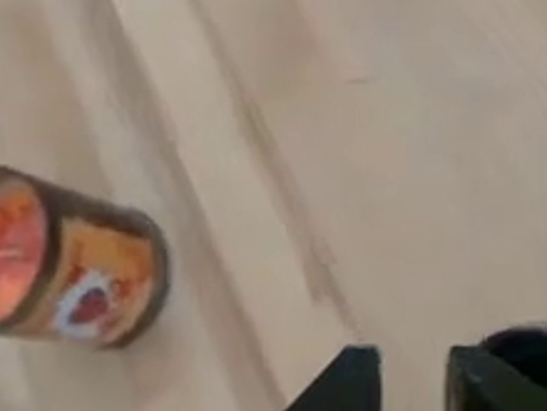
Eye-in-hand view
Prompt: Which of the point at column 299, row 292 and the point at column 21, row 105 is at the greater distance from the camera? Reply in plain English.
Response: Of the point at column 299, row 292 and the point at column 21, row 105, the one farther from the camera is the point at column 21, row 105.

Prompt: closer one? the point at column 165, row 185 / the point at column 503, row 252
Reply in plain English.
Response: In this photo, of the point at column 165, row 185 and the point at column 503, row 252, the one closer to the camera is the point at column 503, row 252.

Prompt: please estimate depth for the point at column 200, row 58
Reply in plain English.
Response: The camera's distance to the point at column 200, row 58 comes out to 44.8 centimetres.

